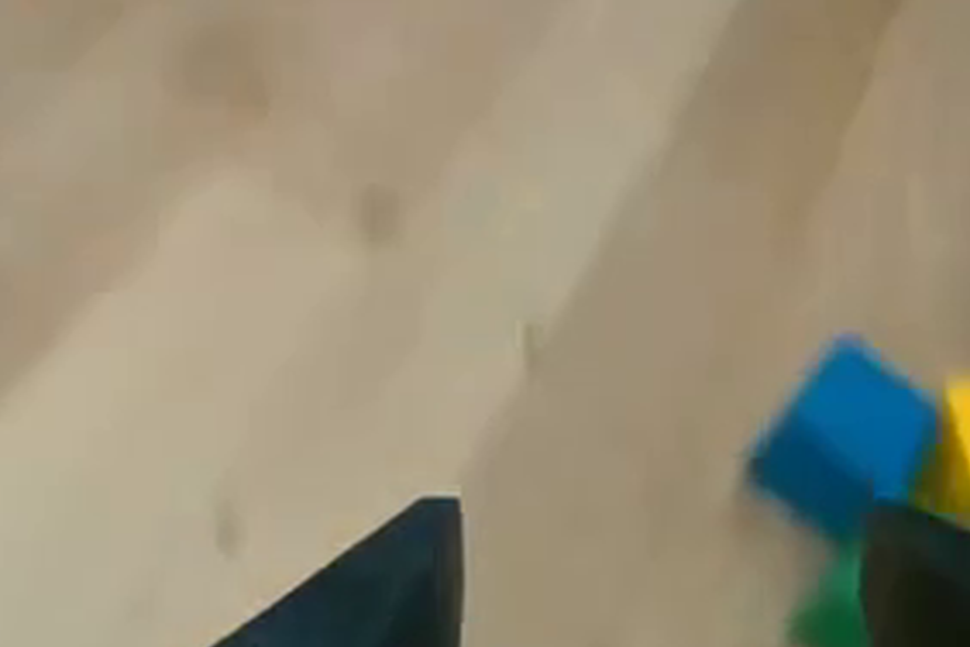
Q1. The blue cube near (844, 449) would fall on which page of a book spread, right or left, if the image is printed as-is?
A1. right

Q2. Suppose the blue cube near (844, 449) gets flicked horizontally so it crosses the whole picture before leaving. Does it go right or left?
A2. left

